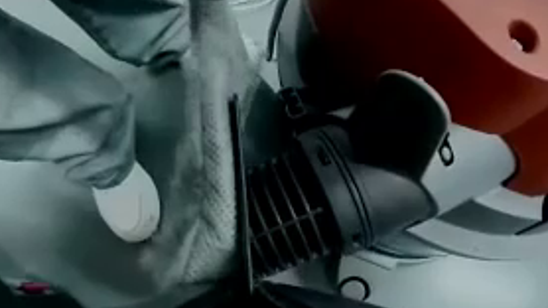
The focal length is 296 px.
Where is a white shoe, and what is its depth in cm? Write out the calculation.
Pixel: (130, 202)
Endpoints: (118, 185), (150, 237)
Apparent span = √((150 − 118)² + (237 − 185)²) = 61 px
Physical span ≈ 11.5 cm
Distance from the camera = focal length × physical span ÷ apparent span = 296 × 11.5 ÷ 61 = 55.8 cm
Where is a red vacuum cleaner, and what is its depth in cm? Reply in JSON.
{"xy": [474, 5], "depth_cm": 8.3}
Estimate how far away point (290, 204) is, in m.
0.12
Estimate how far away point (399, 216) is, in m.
0.11
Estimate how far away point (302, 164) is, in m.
0.12
